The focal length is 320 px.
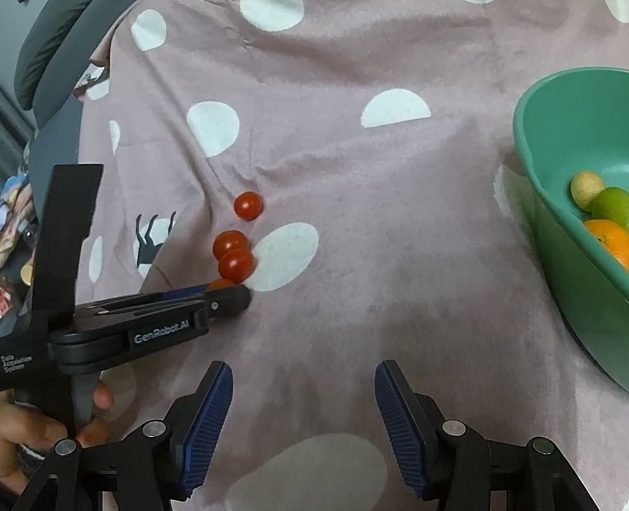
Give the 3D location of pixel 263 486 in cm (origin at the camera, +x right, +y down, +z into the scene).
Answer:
(-2.2, 10.1, 11.2)

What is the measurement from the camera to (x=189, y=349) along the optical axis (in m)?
0.226

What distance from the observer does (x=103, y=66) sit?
38.4 centimetres

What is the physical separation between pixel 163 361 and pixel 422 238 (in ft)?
0.699

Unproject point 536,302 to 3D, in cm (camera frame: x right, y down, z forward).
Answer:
(8.9, 1.7, 10.4)

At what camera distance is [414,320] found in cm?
15.8

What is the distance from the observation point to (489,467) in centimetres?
5.5

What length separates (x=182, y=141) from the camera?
1.105ft

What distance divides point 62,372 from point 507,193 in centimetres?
23.4

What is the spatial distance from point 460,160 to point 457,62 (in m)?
0.142

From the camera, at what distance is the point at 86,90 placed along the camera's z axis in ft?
1.353

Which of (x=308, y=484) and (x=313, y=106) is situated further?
(x=313, y=106)

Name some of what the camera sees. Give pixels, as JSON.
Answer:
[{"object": "green fruit", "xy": [622, 211]}, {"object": "green bowl", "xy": [567, 147]}]

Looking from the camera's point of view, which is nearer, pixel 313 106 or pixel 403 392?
pixel 403 392

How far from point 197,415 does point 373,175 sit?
23.1 centimetres

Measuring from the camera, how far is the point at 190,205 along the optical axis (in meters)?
0.317

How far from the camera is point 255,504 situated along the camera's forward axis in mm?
100

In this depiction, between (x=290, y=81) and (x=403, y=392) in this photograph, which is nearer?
(x=403, y=392)
